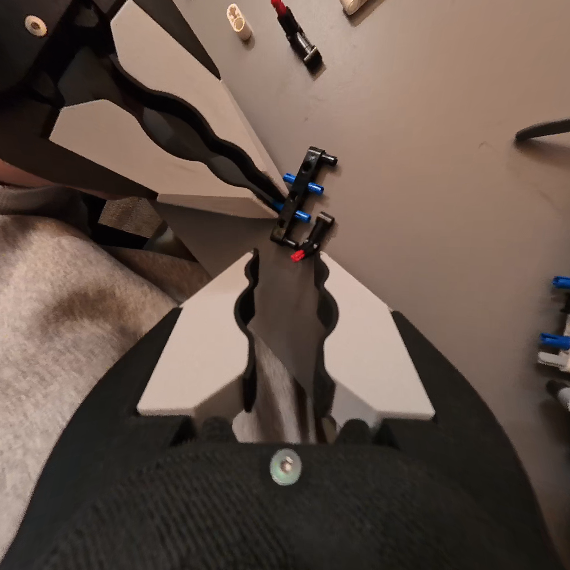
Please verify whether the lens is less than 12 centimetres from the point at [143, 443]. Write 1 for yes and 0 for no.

1

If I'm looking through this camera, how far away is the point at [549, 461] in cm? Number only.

12.7

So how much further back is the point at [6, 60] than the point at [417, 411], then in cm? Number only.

2.7

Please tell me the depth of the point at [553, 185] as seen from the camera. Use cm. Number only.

11.3

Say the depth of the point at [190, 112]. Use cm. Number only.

12.0

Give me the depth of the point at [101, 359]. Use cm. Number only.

14.5

